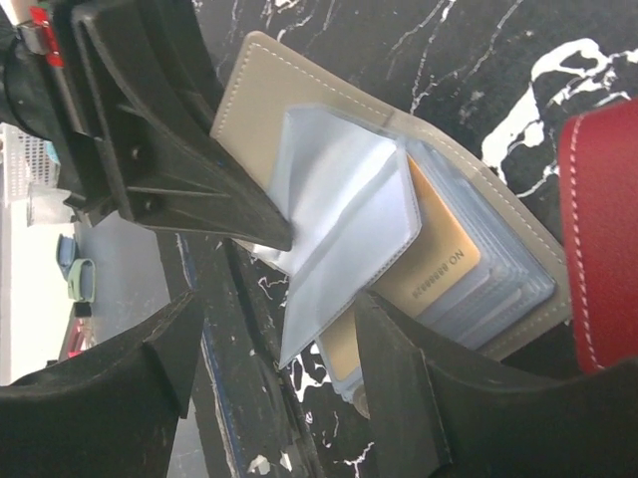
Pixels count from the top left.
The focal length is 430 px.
lateral gap to the red leather-like wallet - 8.2 cm right
